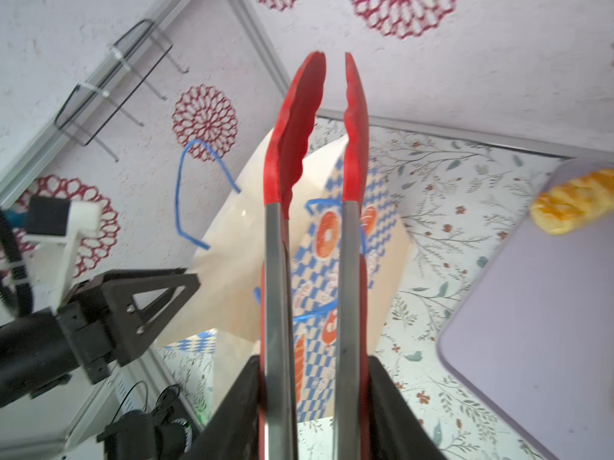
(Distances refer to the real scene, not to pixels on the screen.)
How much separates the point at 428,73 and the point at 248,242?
1.492 feet

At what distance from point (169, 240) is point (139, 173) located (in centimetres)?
17.8

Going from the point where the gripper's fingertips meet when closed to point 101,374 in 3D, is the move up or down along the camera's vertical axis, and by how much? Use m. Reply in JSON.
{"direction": "down", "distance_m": 0.062}

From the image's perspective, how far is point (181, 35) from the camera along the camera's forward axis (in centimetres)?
54.4

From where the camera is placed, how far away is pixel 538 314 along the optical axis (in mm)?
347

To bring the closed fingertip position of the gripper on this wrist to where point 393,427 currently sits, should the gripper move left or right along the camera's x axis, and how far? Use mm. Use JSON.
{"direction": "right", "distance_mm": 19}

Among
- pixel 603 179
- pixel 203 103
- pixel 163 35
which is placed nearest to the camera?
pixel 603 179

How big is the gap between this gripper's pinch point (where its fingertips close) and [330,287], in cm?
19.6

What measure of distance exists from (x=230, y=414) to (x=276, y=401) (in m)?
0.014

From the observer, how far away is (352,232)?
9.3 centimetres

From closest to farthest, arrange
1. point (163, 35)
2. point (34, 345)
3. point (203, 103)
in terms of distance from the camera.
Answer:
point (34, 345)
point (163, 35)
point (203, 103)

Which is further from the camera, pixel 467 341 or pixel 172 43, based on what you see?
pixel 172 43

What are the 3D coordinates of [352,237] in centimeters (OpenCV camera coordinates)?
(1.6, 0.3, 9.3)

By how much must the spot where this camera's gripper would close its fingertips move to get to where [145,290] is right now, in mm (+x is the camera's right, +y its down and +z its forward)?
(-150, 4, 146)

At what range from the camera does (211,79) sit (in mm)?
620

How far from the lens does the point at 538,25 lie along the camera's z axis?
33.5cm

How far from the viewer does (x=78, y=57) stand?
1.473 feet

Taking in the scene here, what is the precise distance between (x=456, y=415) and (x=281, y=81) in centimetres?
80.0

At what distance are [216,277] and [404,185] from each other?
0.398 meters

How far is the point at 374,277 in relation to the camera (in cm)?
36.5

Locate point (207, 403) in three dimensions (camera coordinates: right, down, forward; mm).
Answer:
(-196, 320, 520)

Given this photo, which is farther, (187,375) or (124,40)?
(187,375)

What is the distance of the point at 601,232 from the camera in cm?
35.0

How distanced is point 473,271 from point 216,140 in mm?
642

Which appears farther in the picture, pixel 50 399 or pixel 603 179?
pixel 50 399

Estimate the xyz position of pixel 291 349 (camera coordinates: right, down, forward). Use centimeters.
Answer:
(-0.5, 3.5, 8.1)

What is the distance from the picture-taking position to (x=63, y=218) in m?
0.222
